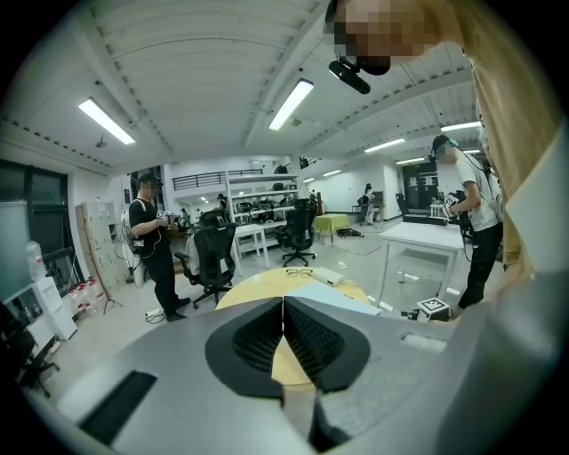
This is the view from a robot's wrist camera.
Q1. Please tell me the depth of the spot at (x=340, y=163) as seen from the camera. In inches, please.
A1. Maybe 198.4 inches.

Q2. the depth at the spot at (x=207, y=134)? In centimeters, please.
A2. Roughly 239.4 centimeters from the viewpoint.

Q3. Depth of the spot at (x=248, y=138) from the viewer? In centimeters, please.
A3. About 264.2 centimeters from the camera.

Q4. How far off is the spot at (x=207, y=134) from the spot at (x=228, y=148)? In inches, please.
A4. Estimated: 30.2 inches.

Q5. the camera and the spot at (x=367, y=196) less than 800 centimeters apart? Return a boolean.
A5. true

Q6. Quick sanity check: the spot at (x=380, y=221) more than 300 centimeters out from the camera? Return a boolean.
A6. true

